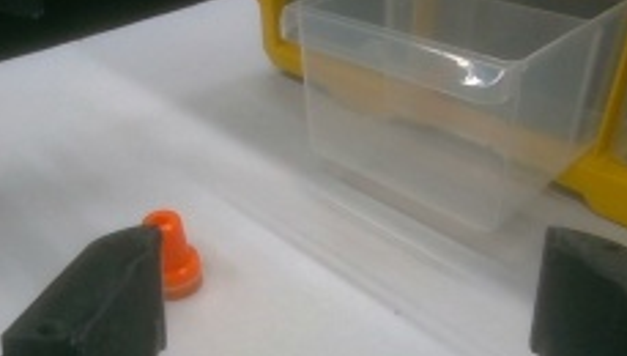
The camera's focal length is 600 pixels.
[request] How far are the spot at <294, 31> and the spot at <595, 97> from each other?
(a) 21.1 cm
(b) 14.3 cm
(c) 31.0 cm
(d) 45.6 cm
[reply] (b) 14.3 cm
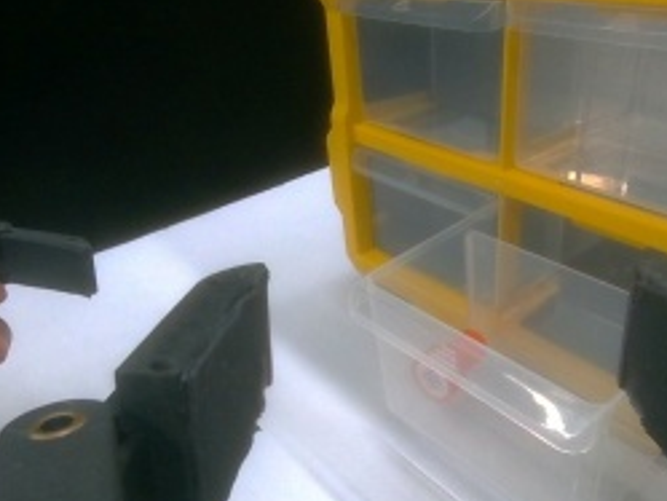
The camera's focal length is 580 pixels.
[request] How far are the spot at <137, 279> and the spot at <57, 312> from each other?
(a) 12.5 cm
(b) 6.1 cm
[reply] (b) 6.1 cm
